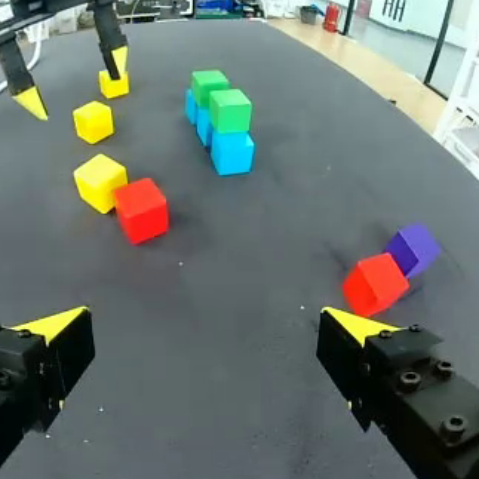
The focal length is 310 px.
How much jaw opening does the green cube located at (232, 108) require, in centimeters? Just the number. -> 3.3
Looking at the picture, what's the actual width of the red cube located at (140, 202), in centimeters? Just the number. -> 3.4
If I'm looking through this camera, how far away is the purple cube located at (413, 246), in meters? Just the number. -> 0.194
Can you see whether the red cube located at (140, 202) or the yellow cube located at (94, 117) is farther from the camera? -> yellow cube
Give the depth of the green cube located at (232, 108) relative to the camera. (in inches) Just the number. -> 9.8
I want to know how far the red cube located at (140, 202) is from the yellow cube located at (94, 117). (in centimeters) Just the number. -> 13.5
